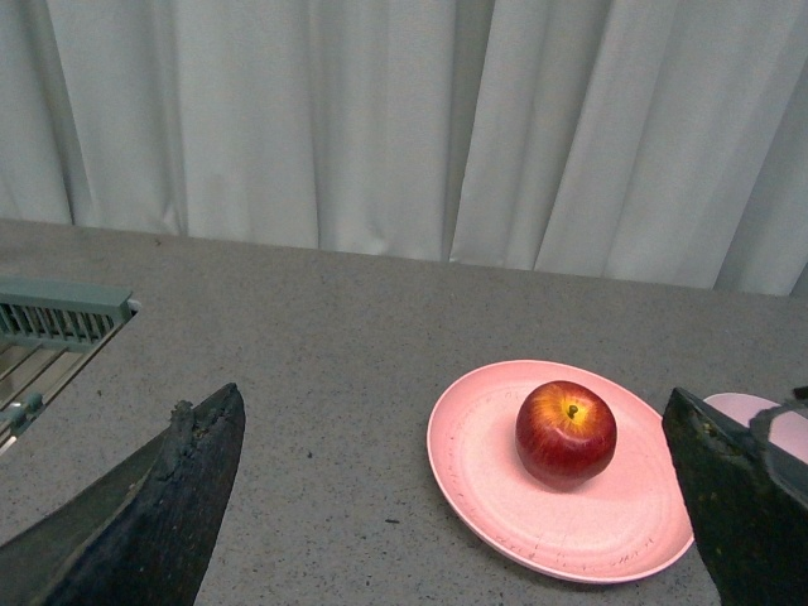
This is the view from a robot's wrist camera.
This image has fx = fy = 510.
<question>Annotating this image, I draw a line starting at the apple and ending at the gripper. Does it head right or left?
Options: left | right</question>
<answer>left</answer>
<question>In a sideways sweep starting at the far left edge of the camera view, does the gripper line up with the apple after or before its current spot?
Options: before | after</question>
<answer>after</answer>
